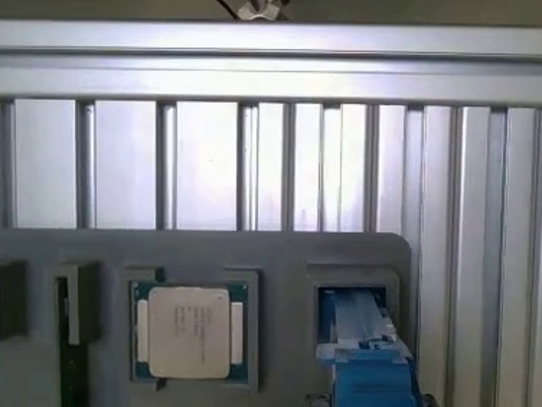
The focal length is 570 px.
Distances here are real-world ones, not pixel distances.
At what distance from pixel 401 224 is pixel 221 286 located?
9.0 centimetres

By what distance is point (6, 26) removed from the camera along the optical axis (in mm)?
286

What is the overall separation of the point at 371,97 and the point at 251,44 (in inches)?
2.43

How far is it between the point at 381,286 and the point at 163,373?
107 mm

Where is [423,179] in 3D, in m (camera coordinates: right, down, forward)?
(0.073, -0.011, 0.267)

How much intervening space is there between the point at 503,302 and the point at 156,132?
0.186 meters

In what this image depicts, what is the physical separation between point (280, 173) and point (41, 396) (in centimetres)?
15.8

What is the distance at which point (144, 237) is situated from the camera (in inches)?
10.76

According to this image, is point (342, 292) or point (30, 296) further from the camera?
point (30, 296)

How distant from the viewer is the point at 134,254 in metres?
0.273

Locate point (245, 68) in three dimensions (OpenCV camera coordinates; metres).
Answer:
(-0.011, -0.064, 0.276)

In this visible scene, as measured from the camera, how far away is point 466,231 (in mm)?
264

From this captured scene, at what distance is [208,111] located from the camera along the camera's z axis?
27.8 cm

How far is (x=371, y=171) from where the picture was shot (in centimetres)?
27.0

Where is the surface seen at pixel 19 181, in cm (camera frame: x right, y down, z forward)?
(-12.0, -1.0, 28.6)

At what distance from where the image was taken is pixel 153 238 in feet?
0.895

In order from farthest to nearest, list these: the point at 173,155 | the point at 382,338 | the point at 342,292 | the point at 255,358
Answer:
the point at 173,155 → the point at 255,358 → the point at 342,292 → the point at 382,338

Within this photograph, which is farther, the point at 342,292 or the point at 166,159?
the point at 166,159

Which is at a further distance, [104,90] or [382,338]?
[104,90]

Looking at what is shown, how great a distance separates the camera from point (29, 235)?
0.915 feet

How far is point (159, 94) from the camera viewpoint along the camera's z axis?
27.9 cm

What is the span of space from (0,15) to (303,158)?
1.089 metres

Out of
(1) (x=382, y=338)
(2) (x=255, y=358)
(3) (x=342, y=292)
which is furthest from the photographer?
(2) (x=255, y=358)
